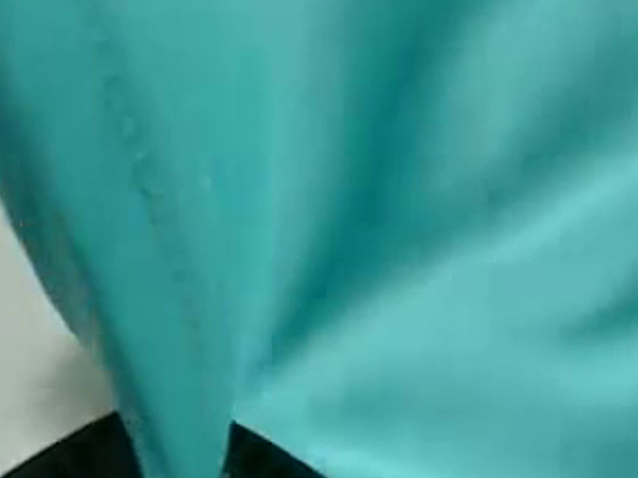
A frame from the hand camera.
Prompt: Tell me the distance between the camera and the surface at column 306, row 171. Round it.
Response: Roughly 5 inches.

Prompt: Depth reading at the surface at column 605, row 333? Round it.
Response: It's 5 inches away.

Prompt: What depth would a depth sensor at the camera report for the surface at column 10, row 180? Round it.
Response: The surface at column 10, row 180 sits about 5 inches away.

